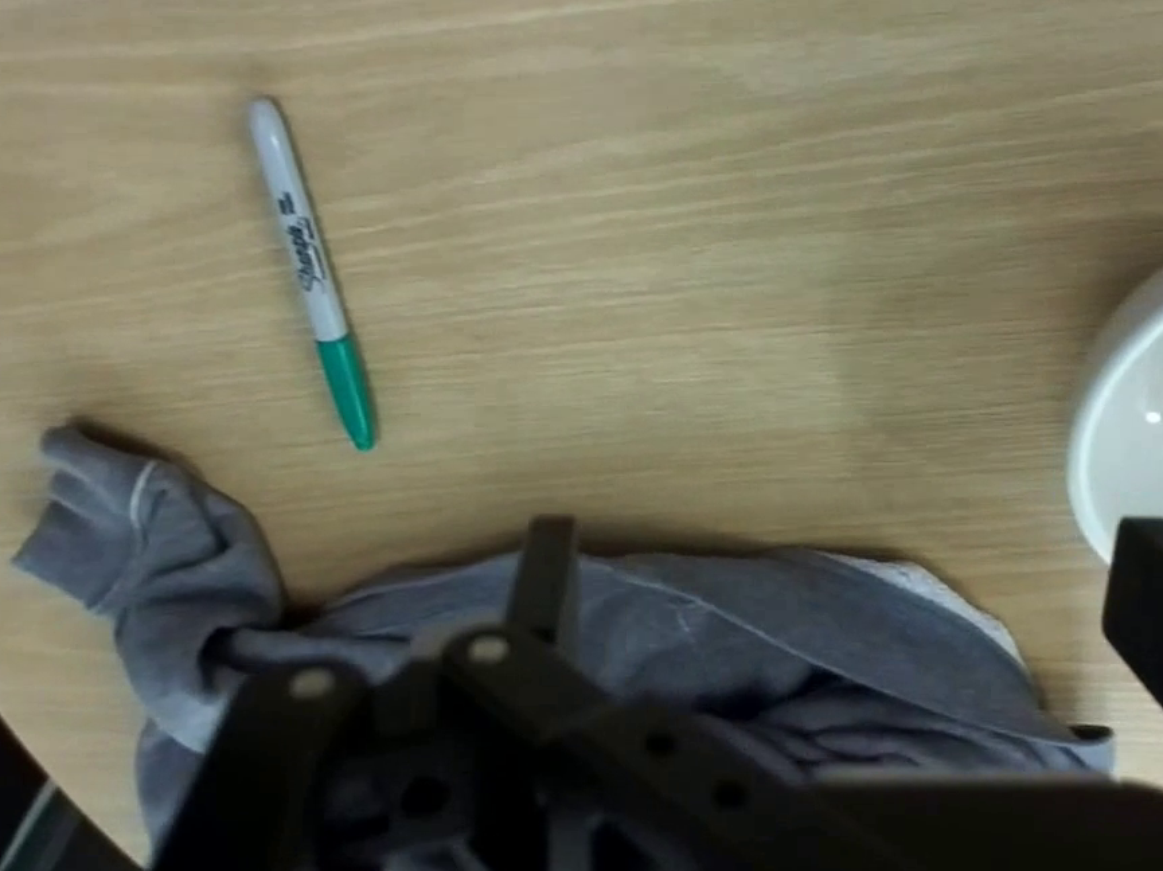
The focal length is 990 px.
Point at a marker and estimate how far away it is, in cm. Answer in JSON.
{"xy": [339, 355], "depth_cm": 37.0}
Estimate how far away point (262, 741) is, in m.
0.098
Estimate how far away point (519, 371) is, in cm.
37.4
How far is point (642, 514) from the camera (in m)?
0.402
